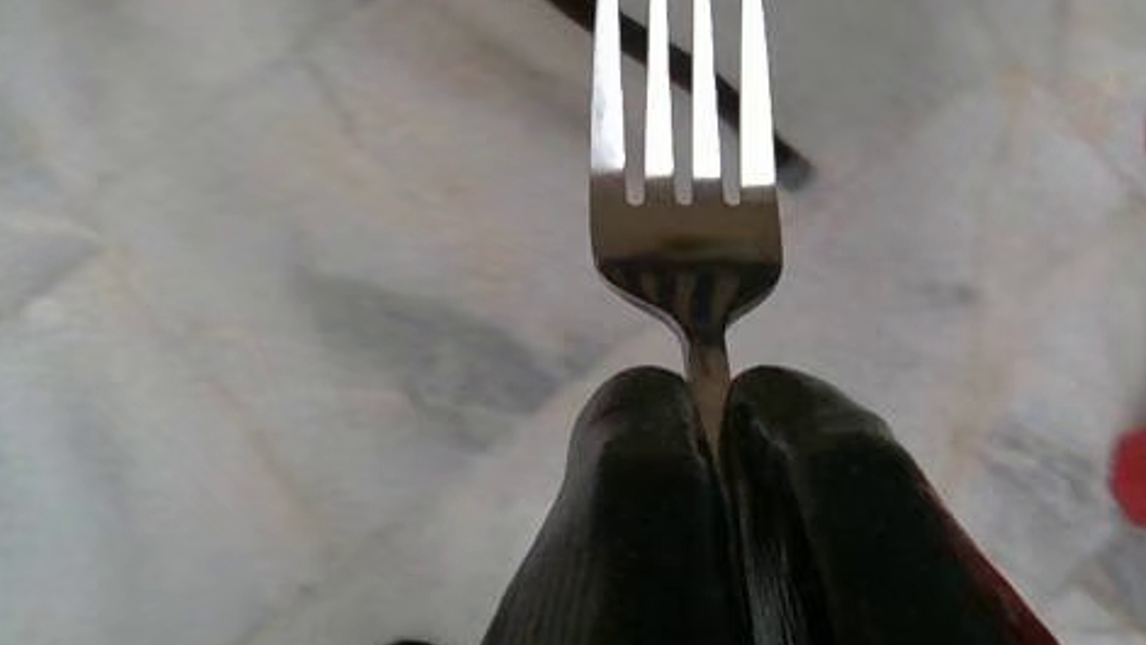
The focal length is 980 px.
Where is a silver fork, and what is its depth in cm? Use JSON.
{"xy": [692, 256], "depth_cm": 11.4}
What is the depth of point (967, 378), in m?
0.71
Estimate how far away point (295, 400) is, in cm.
67.0
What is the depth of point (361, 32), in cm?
73.3
